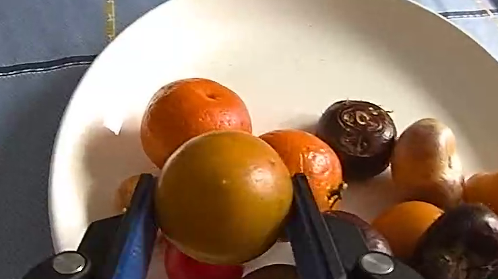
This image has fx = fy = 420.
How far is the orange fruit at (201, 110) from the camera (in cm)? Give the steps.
Actual size ≈ 4.2 cm
Endpoints: (140, 135), (238, 96)
Size in the image = √((238 − 140)² + (135 − 96)²) = 105 px
Depth = focal length × actual size / size in the image = 420 × 4.2 / 105 = 16.8 cm
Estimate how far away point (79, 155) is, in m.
0.163
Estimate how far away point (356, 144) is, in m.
0.178
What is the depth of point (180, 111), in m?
0.158
